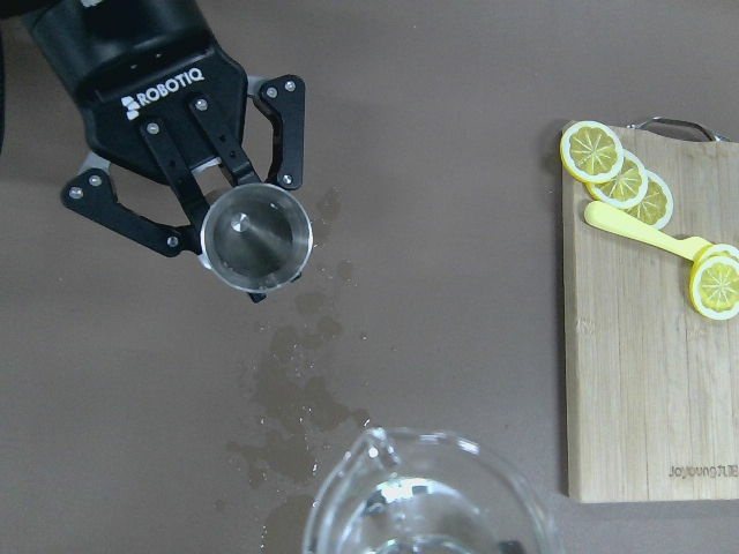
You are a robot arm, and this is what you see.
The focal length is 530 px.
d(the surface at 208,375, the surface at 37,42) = 24.7 cm
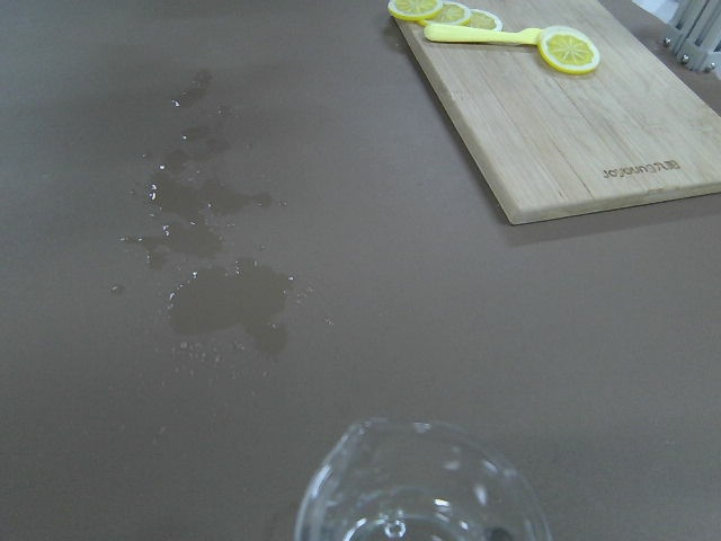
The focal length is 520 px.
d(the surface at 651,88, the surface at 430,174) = 24.5 cm
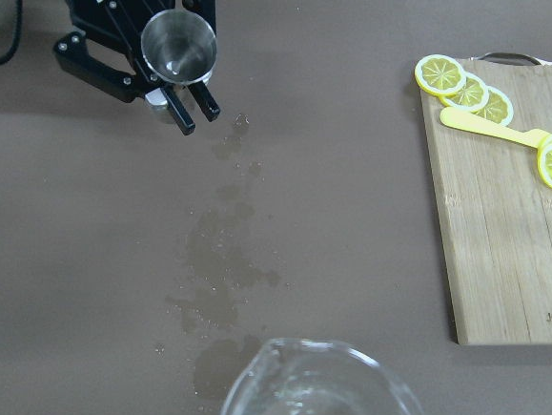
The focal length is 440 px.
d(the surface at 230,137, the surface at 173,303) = 18.5 cm
